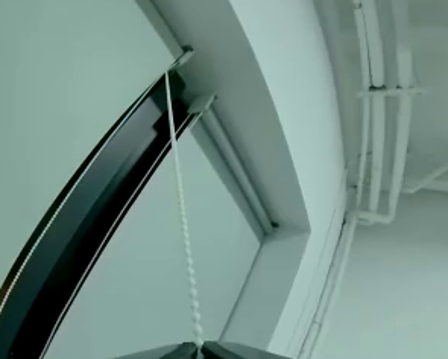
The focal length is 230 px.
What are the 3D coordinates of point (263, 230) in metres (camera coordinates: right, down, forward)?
(0.192, 0.239, 1.083)

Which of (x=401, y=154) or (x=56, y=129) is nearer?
(x=56, y=129)

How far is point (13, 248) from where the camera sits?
26.6 cm

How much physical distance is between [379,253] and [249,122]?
6.845 ft

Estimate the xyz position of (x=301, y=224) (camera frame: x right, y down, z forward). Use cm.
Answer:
(35.8, 19.6, 102.7)

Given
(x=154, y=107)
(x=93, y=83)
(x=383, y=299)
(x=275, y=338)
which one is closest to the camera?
(x=93, y=83)

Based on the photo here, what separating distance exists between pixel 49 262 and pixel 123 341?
29.1 cm

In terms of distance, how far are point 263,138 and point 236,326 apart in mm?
747

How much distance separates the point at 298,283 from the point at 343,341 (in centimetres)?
122.5

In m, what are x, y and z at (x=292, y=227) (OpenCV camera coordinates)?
(0.332, 0.222, 1.081)

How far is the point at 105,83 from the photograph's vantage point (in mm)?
409

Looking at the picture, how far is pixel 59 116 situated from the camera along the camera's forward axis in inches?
13.41

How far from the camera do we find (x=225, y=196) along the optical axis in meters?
0.821

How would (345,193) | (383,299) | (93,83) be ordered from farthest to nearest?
(345,193) → (383,299) → (93,83)

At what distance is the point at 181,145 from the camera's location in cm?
64.5

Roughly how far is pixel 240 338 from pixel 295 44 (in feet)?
3.779

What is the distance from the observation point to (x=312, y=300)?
4.804 feet

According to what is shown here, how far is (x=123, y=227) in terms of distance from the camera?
490mm

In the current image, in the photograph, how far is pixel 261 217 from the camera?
3.352 feet

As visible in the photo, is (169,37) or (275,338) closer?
(169,37)

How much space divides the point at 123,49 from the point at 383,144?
1.873m

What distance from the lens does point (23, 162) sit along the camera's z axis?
291mm

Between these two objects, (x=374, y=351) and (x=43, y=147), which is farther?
(x=374, y=351)
